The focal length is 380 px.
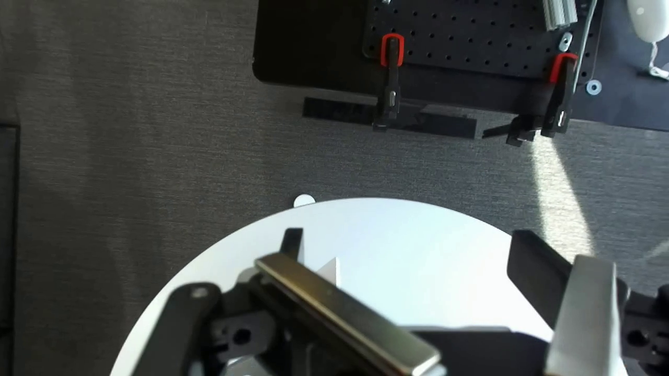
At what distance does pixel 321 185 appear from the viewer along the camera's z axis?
1.412 meters

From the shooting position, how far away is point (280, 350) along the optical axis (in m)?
0.111

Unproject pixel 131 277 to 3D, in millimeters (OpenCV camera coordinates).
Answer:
(-778, 333, 1464)

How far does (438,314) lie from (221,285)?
395 millimetres

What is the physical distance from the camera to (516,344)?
0.294ft

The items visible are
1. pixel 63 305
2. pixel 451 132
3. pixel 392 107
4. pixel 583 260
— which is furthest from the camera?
pixel 63 305

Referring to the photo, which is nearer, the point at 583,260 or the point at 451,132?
the point at 583,260

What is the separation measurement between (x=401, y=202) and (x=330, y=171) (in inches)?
29.48

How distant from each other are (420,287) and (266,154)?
888 millimetres

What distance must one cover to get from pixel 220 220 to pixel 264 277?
4.564 ft

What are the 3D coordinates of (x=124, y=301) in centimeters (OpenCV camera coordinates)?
(-80.9, 42.8, 147.0)

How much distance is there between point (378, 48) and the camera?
497 mm

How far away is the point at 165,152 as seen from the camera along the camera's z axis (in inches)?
56.48

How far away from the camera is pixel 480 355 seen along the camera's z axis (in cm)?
8.5

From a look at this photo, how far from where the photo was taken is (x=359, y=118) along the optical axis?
4.401ft

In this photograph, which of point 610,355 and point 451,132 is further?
point 451,132

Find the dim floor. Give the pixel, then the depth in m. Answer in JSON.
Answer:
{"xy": [157, 131], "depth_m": 1.431}

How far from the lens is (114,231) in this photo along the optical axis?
146.1 centimetres
